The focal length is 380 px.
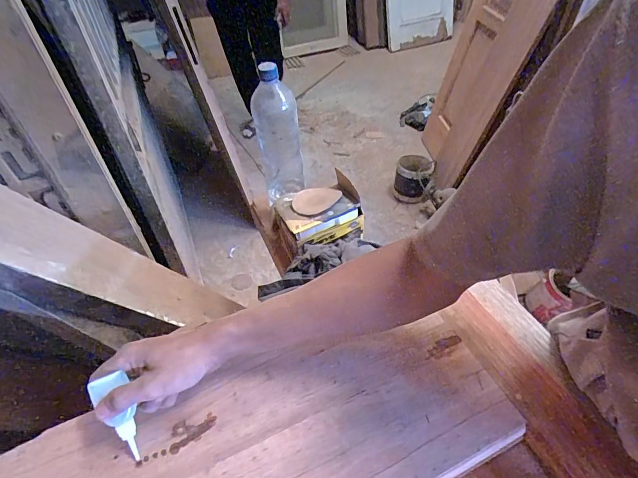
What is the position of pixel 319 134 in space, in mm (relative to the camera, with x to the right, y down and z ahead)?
(6, -750, 2728)

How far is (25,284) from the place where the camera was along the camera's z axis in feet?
1.694

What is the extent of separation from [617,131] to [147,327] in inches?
27.31

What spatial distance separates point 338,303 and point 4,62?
1.960ft

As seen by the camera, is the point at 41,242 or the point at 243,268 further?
the point at 243,268

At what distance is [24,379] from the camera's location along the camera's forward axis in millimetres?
735

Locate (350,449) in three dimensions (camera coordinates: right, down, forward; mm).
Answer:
(31, 209, 379)

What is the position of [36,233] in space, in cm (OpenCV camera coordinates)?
(-40.8, -0.9, 55.3)

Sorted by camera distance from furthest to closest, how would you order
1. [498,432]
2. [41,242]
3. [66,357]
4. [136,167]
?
[136,167]
[66,357]
[41,242]
[498,432]

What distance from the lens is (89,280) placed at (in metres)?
0.590

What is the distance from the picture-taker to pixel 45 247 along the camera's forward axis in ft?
1.813

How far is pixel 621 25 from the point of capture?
0.196 m

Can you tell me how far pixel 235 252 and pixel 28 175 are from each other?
1.259m

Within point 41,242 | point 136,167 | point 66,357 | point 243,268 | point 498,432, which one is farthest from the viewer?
point 243,268

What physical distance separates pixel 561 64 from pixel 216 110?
1432 mm

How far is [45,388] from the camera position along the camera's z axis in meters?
0.760

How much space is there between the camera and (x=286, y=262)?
0.760 meters

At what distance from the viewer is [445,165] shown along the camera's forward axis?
199.7 cm

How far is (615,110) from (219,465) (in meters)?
0.423

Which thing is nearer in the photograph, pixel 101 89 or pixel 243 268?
pixel 101 89

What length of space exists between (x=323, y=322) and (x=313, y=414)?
0.099m

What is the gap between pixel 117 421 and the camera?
1.227 feet

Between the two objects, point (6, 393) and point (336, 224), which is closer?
point (336, 224)
